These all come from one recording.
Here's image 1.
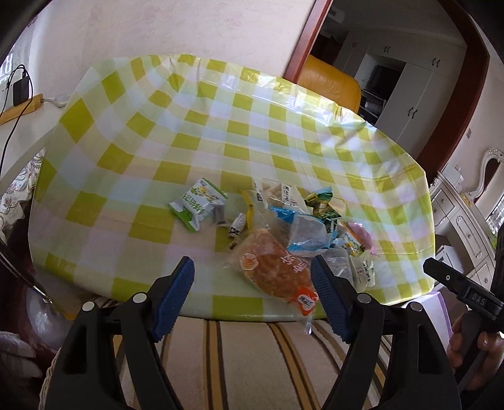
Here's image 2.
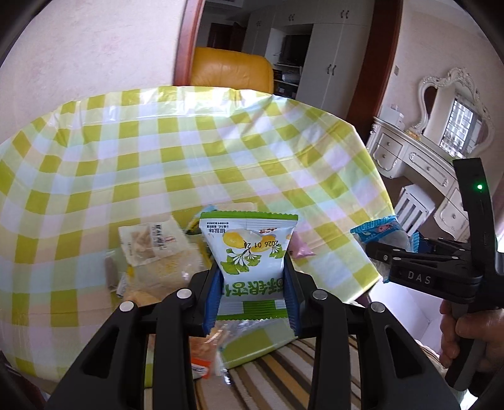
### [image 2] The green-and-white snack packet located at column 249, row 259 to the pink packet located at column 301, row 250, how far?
7.3 inches.

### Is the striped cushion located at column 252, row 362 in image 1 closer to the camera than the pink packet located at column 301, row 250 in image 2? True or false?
True.

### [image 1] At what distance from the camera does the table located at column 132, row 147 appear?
12.0 inches.

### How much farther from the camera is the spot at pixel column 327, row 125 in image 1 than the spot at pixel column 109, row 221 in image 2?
13.7 inches.

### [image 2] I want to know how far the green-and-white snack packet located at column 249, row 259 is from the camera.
4.0 inches.

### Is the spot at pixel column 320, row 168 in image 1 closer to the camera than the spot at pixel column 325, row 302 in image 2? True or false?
False.

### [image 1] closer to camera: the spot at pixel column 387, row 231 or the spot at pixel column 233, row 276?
The spot at pixel column 233, row 276.

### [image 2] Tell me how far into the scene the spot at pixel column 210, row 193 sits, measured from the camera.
14.5 inches.

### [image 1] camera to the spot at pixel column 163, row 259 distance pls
8.0 inches.

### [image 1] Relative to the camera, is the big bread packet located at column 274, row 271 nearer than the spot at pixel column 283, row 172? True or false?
True.

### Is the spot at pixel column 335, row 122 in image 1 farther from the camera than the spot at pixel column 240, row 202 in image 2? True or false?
True.

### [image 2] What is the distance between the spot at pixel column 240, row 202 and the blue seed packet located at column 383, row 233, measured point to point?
9.9 inches.

